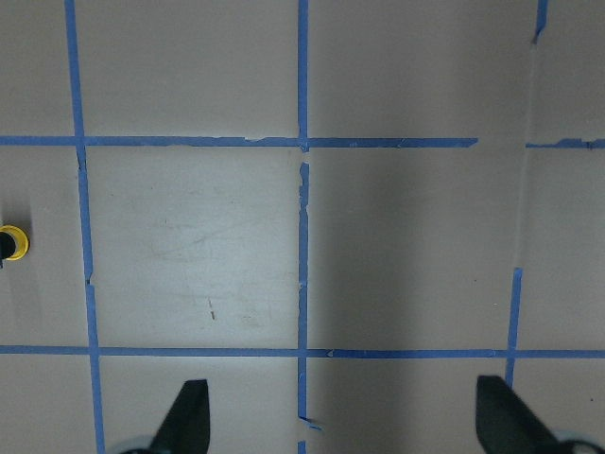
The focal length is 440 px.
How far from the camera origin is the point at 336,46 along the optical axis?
1.491 ft

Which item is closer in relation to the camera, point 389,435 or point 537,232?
point 537,232

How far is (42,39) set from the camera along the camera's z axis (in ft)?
1.493

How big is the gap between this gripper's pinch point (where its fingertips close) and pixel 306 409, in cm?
39.1

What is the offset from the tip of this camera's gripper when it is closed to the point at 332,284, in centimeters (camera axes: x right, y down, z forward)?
(1.8, 0.5, 33.4)

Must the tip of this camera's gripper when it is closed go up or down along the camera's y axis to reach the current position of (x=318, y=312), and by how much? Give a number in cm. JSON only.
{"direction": "down", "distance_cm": 3.8}

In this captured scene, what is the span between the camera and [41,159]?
0.475m

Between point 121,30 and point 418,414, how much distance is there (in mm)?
539

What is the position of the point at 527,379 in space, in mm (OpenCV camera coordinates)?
(260, 176, 511)

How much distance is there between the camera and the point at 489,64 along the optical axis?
0.456m

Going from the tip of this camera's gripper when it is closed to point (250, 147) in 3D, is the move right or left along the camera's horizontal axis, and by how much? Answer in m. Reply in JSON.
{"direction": "left", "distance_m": 0.072}

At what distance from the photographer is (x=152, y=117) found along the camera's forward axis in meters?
0.467

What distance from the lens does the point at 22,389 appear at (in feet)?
1.696

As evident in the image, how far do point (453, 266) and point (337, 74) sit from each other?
24.4 centimetres

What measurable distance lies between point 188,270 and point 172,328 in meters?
0.072

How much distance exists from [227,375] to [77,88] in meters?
0.356

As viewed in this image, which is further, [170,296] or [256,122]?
[170,296]

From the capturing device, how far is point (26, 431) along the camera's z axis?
0.526m

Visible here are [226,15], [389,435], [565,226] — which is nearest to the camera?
[226,15]

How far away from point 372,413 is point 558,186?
13.05 inches

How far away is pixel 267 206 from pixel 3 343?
0.350 metres

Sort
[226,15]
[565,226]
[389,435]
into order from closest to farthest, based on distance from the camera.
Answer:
1. [226,15]
2. [565,226]
3. [389,435]

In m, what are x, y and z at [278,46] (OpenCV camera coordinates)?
(-0.028, -0.189, 0.455)

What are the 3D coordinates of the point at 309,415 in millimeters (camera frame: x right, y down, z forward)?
(5, 222, 520)

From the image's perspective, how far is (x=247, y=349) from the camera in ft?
1.664

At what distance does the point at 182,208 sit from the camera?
48.2 cm

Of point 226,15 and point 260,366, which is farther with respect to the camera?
point 260,366
